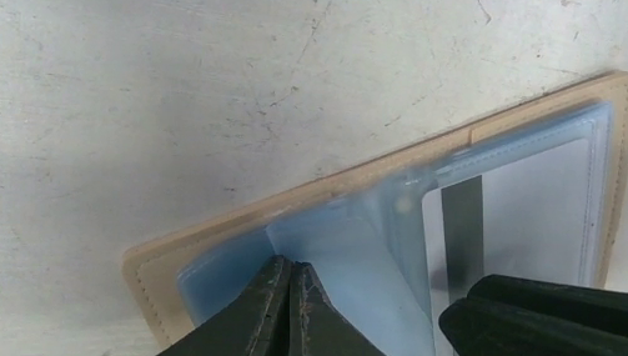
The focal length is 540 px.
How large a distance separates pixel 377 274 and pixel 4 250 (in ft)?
0.337

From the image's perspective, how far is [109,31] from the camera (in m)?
0.112

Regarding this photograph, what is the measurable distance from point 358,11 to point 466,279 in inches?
3.80

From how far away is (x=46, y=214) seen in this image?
0.124 metres

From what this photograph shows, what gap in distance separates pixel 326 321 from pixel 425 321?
0.097m

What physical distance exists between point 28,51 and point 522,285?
14.1cm

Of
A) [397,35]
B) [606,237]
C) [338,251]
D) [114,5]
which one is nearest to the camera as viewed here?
[114,5]

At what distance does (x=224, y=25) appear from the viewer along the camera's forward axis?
12.0 centimetres

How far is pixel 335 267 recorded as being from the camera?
160 millimetres

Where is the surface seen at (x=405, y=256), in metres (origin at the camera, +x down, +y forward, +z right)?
(0.025, 0.168, 0.028)

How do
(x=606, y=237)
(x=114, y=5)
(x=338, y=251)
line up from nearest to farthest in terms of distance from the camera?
1. (x=114, y=5)
2. (x=338, y=251)
3. (x=606, y=237)

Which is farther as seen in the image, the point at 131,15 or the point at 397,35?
the point at 397,35

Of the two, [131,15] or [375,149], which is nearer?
[131,15]

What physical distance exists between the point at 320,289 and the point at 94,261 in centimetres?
5.9

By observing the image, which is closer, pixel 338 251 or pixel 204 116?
pixel 204 116

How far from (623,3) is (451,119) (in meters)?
0.061

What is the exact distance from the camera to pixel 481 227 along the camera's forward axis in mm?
173

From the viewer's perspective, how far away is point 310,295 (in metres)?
0.111

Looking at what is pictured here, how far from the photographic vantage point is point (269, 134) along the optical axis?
0.136 meters

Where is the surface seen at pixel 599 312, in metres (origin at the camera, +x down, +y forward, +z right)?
(0.037, 0.144, 0.078)

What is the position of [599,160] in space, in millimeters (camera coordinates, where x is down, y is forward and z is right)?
(-6, 184, 97)

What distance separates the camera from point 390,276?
0.556ft

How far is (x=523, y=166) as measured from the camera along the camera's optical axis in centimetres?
17.1
